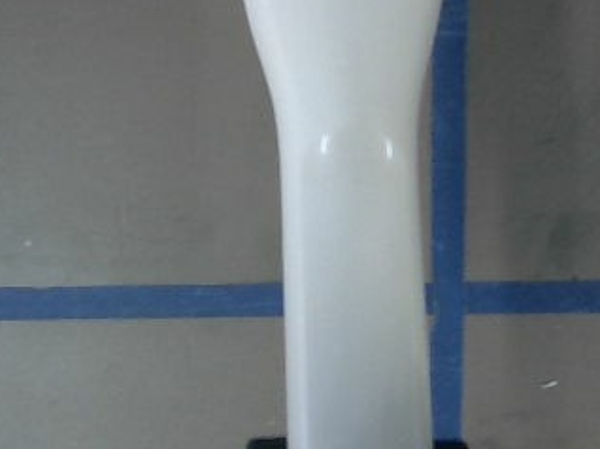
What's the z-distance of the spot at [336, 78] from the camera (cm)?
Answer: around 13.4 cm
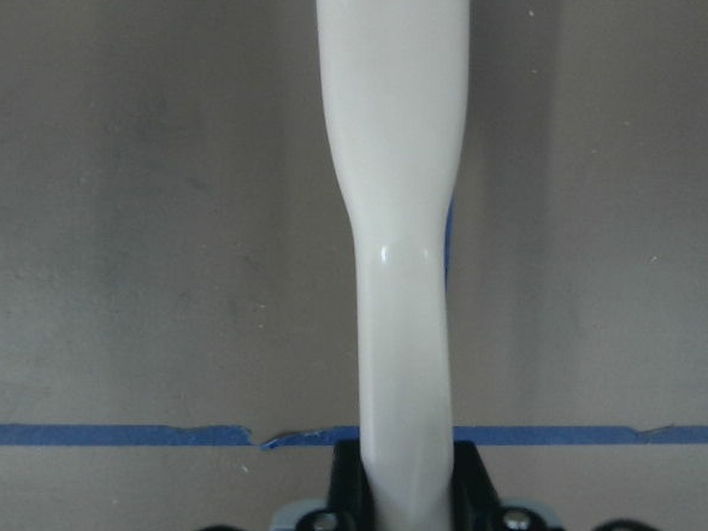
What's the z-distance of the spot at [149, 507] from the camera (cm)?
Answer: around 26.4 cm
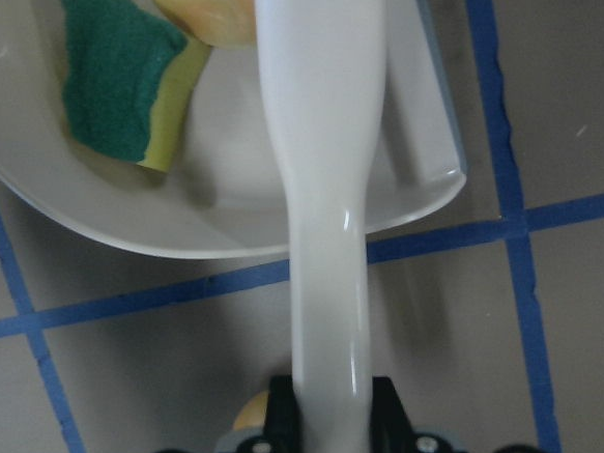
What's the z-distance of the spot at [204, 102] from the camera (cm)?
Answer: around 20.3 cm
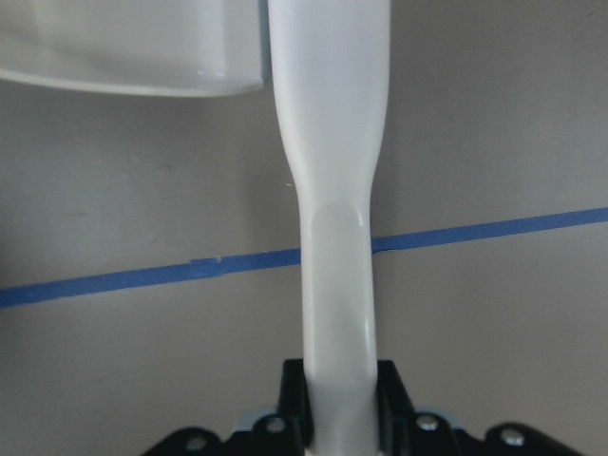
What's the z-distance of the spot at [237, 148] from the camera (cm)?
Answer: around 24.2 cm
